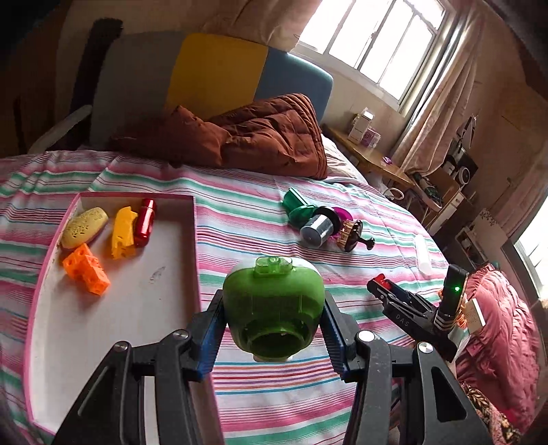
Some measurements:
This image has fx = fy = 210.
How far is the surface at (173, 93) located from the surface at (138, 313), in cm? about 87.4 centimeters
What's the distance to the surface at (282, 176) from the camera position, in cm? about 48.1 centimeters
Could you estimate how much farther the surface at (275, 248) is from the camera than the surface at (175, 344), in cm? about 24.8 centimeters
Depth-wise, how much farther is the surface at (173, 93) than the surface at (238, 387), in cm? about 48.4 centimeters
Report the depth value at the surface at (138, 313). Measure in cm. about 17.2 centimeters
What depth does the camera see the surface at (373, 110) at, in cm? about 121.8 centimeters
